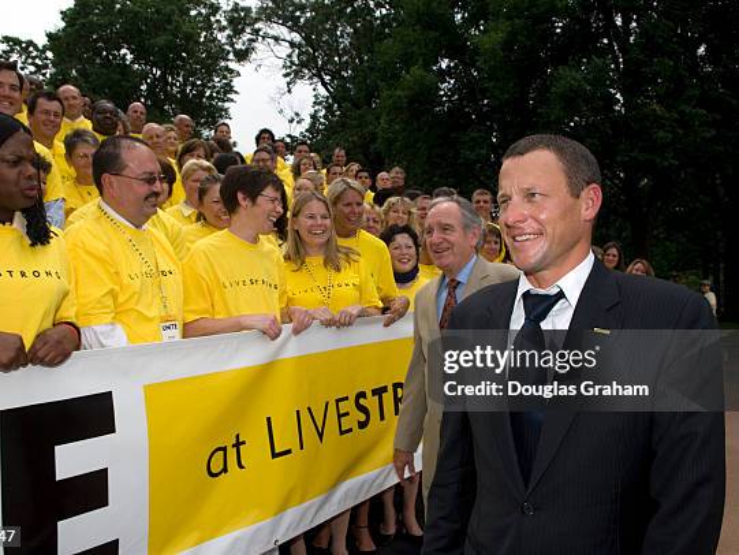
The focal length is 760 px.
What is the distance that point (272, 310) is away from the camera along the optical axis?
15.2 feet

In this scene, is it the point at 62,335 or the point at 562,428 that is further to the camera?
the point at 62,335

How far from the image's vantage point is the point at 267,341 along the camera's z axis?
4254 mm

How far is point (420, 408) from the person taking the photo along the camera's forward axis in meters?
4.32

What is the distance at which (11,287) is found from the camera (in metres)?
3.00

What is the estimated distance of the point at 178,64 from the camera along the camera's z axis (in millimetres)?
46590

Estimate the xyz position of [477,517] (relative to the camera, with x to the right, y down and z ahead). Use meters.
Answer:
(0.32, 0.71, 2.27)

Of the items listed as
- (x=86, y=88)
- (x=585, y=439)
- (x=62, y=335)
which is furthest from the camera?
(x=86, y=88)

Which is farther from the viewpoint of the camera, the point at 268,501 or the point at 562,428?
the point at 268,501

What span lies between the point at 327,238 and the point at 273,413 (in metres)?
1.45

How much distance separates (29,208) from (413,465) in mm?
3234

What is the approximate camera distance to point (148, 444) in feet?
11.1

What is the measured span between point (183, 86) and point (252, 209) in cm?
4500

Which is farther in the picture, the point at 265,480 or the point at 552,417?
the point at 265,480

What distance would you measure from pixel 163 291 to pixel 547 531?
8.31 feet

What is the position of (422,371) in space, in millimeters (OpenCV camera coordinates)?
(305, 537, 4371)

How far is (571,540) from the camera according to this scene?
6.65 feet

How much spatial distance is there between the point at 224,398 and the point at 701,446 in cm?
249

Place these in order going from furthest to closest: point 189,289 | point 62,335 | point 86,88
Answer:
point 86,88, point 189,289, point 62,335

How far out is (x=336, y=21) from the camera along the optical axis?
1449 inches

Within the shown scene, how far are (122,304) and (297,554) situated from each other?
2.09m

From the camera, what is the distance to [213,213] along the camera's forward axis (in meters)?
6.00

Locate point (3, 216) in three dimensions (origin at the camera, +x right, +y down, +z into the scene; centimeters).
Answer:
(-153, -25, 315)
